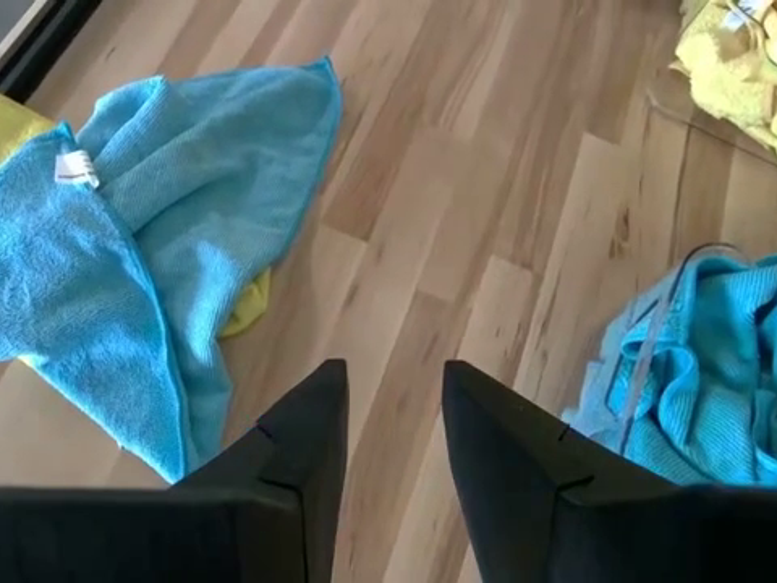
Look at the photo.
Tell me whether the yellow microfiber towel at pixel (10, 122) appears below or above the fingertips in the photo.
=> above
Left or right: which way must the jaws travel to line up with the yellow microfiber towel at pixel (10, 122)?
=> left
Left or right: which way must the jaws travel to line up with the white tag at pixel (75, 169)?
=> left
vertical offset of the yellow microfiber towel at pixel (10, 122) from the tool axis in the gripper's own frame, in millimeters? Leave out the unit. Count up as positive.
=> 46
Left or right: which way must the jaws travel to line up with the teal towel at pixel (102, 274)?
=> left
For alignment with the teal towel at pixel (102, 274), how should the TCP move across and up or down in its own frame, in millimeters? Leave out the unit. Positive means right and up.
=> -160, -38
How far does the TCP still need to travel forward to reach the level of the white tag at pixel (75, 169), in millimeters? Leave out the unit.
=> 227
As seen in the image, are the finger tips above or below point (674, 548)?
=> above
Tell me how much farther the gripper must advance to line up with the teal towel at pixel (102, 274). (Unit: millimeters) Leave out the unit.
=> 199
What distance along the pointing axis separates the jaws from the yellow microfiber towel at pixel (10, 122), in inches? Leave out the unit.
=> 10.5
